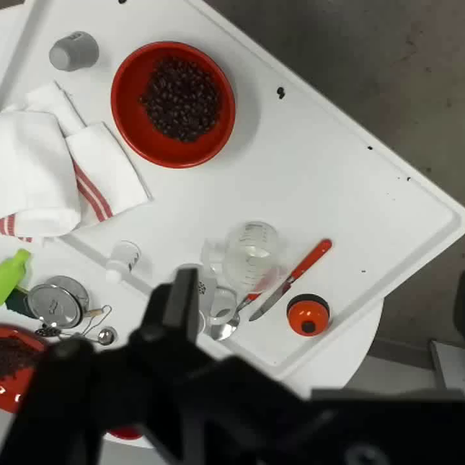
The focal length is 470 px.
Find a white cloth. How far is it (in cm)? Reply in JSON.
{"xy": [38, 194], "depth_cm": 66.0}
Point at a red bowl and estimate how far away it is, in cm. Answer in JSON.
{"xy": [173, 154], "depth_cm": 65.7}
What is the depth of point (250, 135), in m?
0.661
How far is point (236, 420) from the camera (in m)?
0.084
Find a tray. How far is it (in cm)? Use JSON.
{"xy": [305, 175], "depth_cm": 67.8}
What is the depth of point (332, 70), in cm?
132.5
